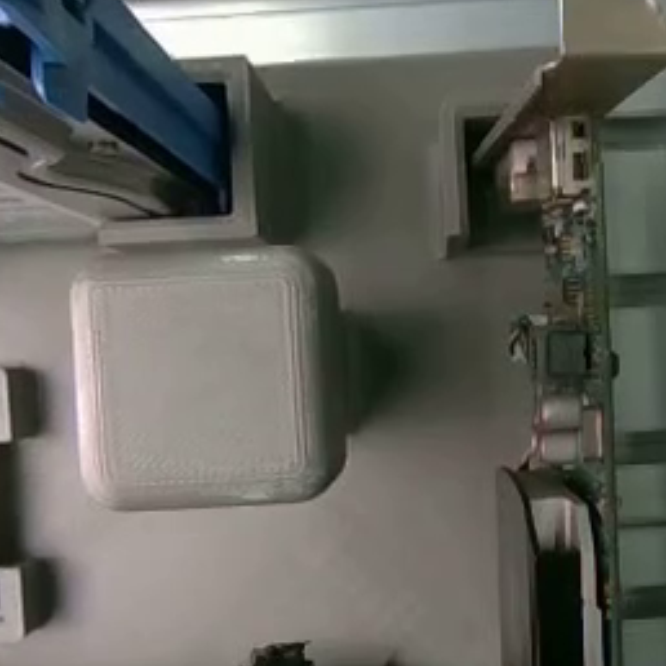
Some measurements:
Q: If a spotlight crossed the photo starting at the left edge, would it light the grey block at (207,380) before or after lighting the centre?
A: before
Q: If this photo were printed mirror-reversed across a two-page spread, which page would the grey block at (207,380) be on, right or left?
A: right
